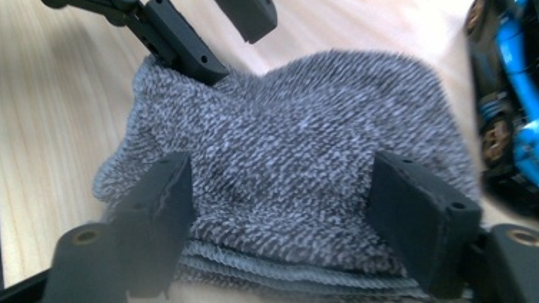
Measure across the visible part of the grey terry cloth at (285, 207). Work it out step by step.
Actual size ≈ 8.8 cm
Opposite edges: (285, 66), (285, 290)
Apparent size = 290 - 66 = 224 px
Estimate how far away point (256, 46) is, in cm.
19.0
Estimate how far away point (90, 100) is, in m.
0.177
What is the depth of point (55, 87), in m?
0.185
